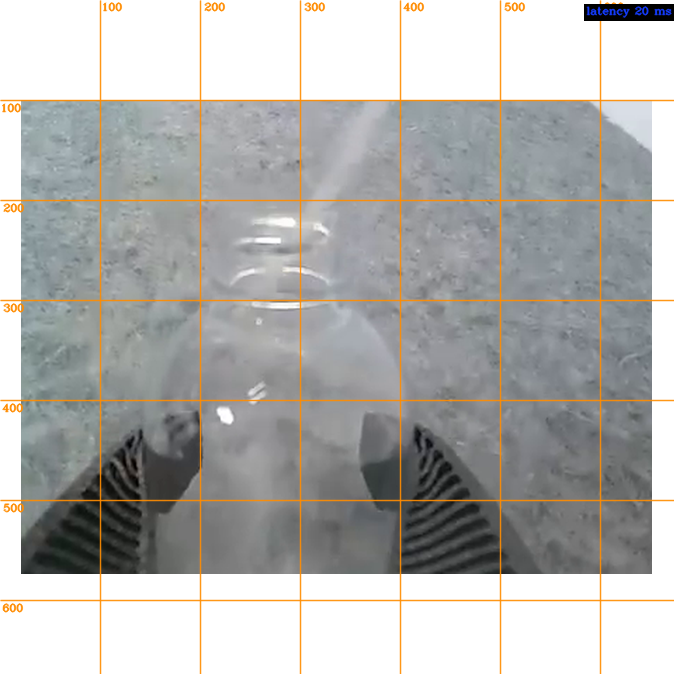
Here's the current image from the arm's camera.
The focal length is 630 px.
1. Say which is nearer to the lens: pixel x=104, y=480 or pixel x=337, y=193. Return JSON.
{"result": "pixel x=104, y=480"}
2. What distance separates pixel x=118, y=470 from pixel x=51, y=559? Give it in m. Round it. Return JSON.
{"result_m": 0.02}
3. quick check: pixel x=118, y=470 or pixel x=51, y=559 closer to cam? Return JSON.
{"result": "pixel x=51, y=559"}
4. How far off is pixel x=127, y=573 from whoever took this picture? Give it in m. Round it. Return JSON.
{"result_m": 0.09}
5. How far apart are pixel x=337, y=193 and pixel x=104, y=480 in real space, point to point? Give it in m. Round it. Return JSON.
{"result_m": 0.21}
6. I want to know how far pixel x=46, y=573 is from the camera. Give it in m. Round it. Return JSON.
{"result_m": 0.08}
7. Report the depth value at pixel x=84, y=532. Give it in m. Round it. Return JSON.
{"result_m": 0.09}
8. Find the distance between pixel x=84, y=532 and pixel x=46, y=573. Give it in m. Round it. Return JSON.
{"result_m": 0.01}
